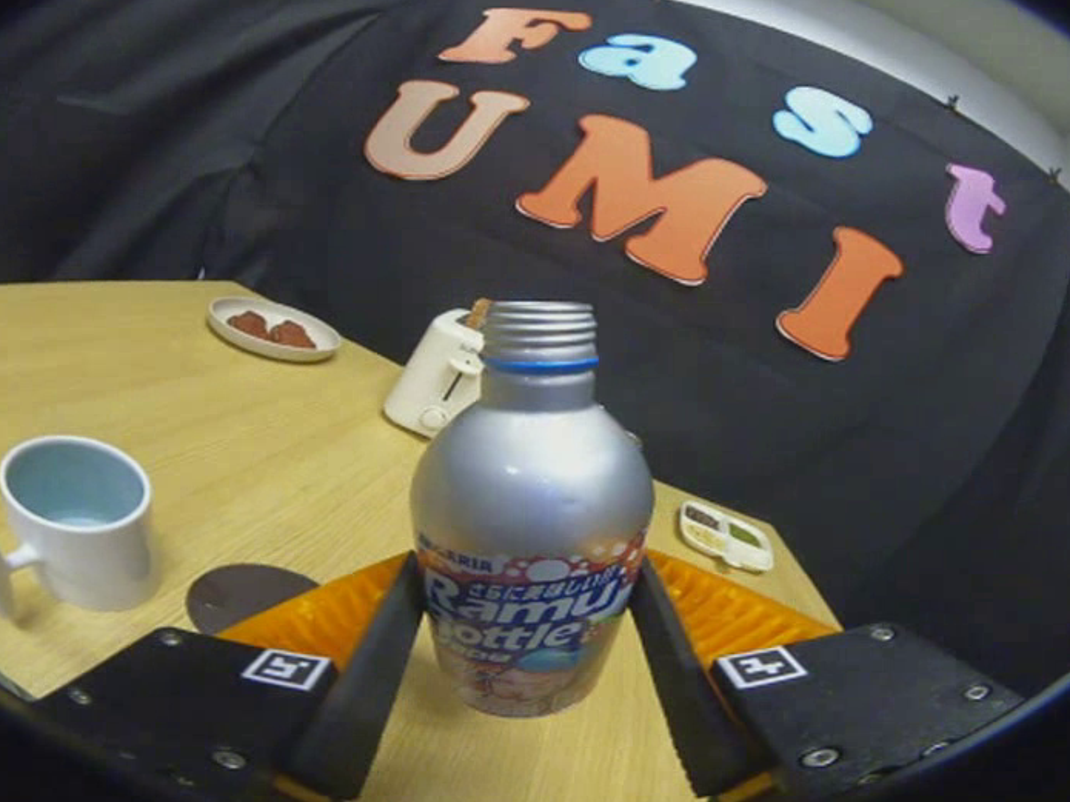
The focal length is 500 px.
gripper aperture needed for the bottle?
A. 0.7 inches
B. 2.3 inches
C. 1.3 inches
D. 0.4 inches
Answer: B.
